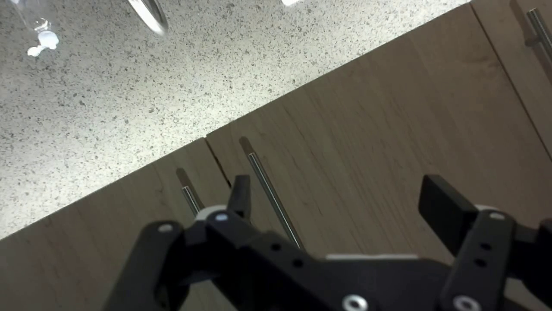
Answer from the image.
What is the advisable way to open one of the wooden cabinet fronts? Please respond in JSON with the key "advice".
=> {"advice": "Grasp the metal bar handle securely and pull it gently away from the cabinet, keeping the path of the front clear."}
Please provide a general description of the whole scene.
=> The image shows a tilted view of wood-finish cabinet fronts fitted with slim metal bar handles, next to a pale speckled surface. The black jaws of a gripper occupy the lower part of the view, and a few partly visible items appear along the upper edge.
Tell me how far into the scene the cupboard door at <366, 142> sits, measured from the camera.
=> Looks like 0.423 m.
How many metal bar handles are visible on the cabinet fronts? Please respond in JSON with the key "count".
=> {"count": 3}
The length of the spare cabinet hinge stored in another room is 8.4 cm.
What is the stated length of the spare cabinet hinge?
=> 8.4 cm
